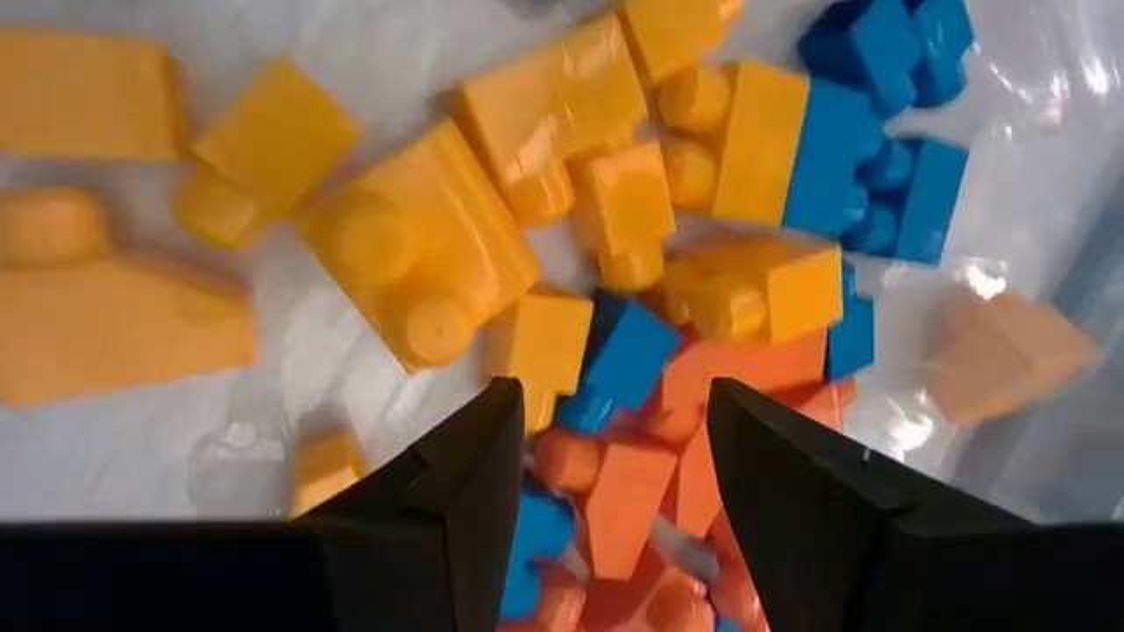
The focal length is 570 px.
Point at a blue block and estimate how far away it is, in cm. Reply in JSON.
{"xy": [634, 341], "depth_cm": 23.3}
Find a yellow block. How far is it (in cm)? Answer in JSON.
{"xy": [92, 104], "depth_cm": 14.7}
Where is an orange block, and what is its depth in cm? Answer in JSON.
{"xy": [615, 471], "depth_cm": 24.6}
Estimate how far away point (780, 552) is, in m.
0.079
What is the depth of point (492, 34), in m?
0.214
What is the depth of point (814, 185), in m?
0.254
